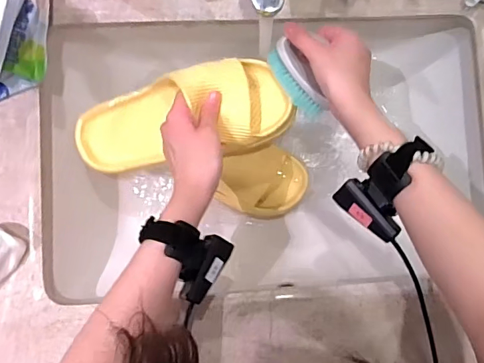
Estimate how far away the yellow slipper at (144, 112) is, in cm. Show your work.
Edge pixels: (74, 142), (290, 98)
Actual span across the view: about 24.3 cm
Apparent span = sqrt((290 - 74)^2 + (142 - 98)^2) = 220 px
Focal length: about 440 px
Distance = focal length * actual span / apparent span = 440 * 24.3 / 220 = 48.6 cm
